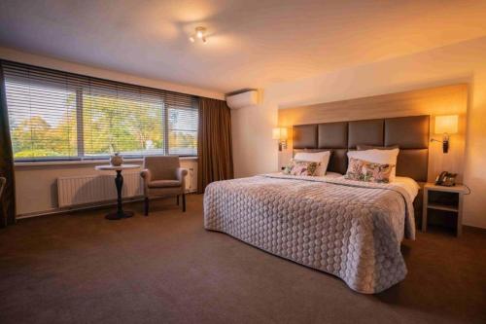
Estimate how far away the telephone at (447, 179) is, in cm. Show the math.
Edges: (436, 179), (456, 179)
Physical size across the view ≈ 24.3 cm
Size in pixels = 456 − 436 = 20 px
Focal length ≈ 230 px
Distance from the camera = focal length × physical size / size in pixels = 230 × 24.3 / 20 = 279.4 cm
